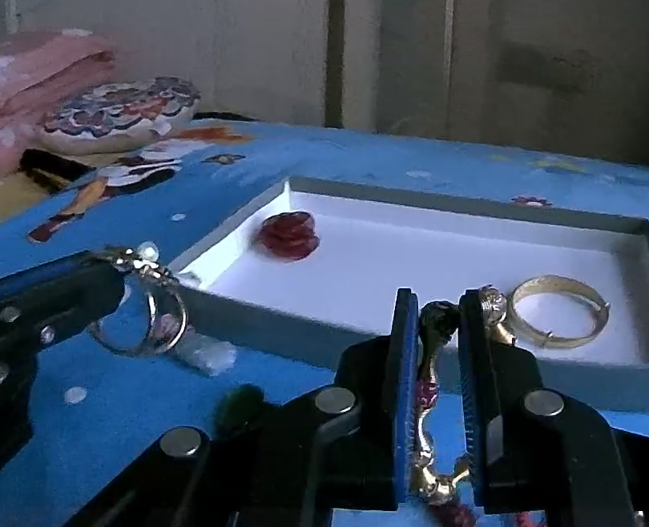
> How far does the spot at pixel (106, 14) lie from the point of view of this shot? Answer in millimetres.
1261
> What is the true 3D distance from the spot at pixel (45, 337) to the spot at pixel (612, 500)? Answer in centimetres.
13.8
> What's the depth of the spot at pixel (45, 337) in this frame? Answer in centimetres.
12.6
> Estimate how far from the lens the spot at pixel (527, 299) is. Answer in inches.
11.5
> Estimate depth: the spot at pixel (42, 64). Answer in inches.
42.7
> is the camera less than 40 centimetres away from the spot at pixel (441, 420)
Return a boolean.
true
